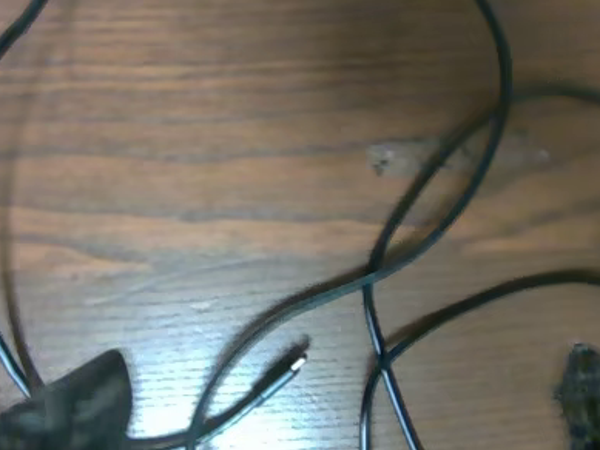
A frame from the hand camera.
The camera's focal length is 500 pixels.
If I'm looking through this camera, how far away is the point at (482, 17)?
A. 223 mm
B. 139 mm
A
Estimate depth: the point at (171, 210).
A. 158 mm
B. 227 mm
B
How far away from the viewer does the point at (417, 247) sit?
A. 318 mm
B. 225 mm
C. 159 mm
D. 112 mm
B
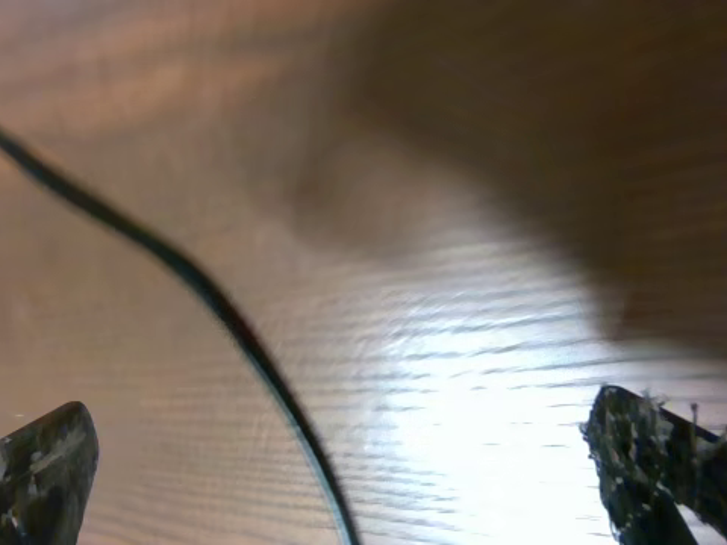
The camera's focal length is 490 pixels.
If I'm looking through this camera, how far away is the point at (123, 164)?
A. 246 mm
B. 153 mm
B
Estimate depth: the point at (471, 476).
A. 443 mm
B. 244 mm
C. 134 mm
C
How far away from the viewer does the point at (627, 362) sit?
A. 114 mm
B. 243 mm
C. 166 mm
A
